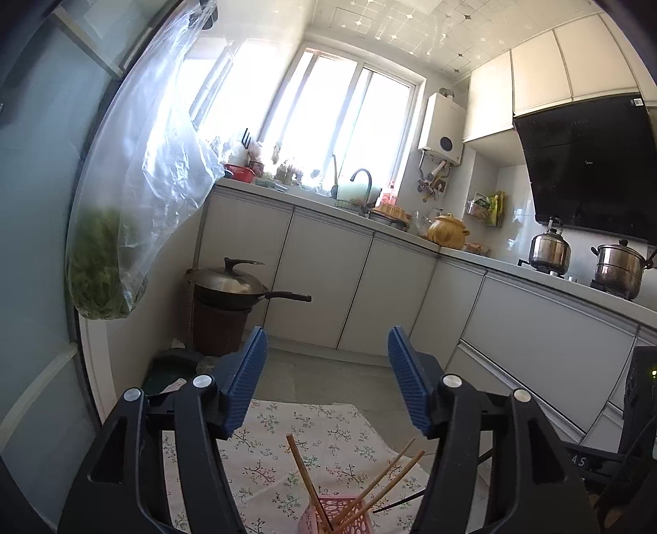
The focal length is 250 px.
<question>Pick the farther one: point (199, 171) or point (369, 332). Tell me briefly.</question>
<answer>Point (369, 332) is the farther one.</answer>
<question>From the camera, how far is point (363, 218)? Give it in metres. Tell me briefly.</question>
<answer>Approximately 1.19m.</answer>
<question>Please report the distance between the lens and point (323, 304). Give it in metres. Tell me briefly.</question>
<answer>Maybe 1.25m.</answer>
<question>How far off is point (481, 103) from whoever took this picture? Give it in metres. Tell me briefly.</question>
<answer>1.25m.</answer>
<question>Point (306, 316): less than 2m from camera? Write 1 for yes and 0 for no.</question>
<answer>1</answer>
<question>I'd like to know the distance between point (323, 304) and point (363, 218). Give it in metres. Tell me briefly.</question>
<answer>It's about 0.46m.</answer>
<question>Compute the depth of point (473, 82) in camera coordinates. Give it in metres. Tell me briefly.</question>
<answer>Roughly 1.33m from the viewpoint.</answer>
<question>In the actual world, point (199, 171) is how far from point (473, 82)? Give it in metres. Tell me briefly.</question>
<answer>roughly 2.13m</answer>
